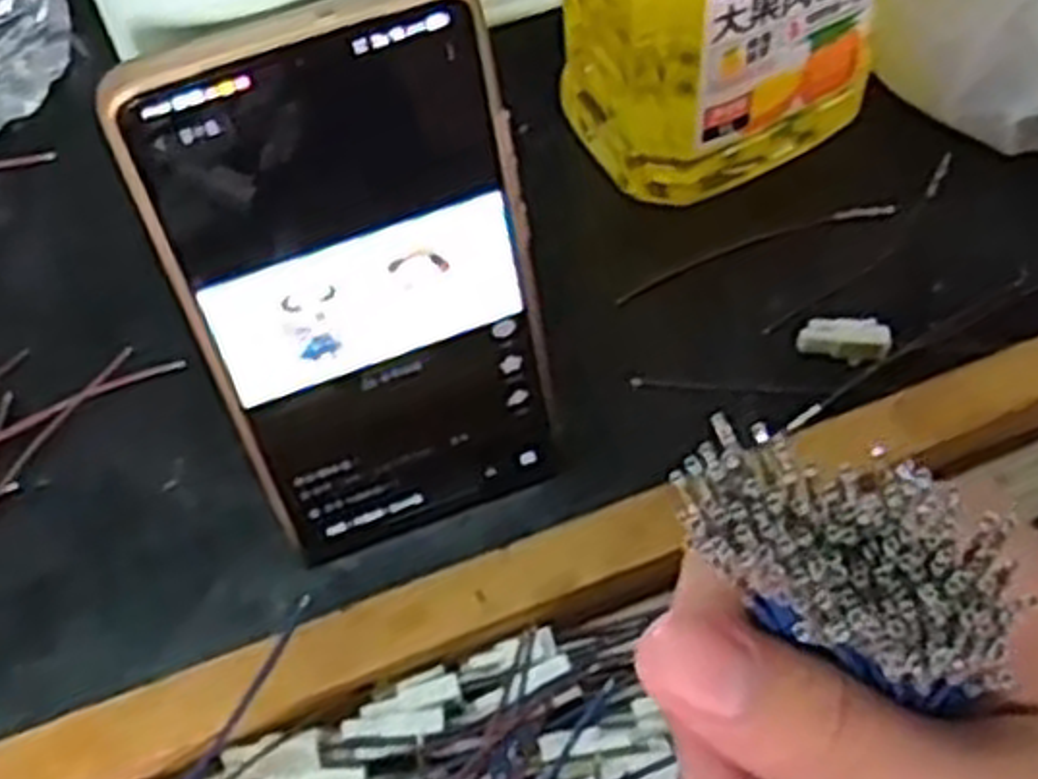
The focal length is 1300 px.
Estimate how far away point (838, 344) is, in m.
0.38
